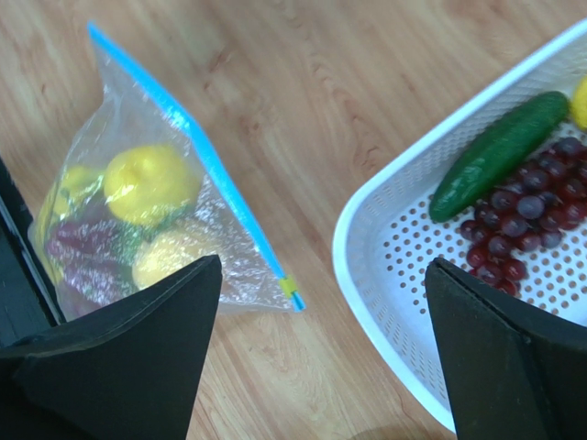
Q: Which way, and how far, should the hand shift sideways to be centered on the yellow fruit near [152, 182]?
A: 13.6 centimeters to the left to line up with the yellow fruit near [152, 182].
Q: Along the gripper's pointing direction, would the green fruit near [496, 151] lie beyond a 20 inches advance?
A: No.
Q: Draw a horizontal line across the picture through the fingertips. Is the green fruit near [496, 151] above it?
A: Yes.
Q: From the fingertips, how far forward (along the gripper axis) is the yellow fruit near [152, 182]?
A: Around 14.1 centimeters forward.
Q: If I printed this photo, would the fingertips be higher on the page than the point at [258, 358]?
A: Yes.
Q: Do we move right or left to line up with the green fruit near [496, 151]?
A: It's right for the green fruit near [496, 151].
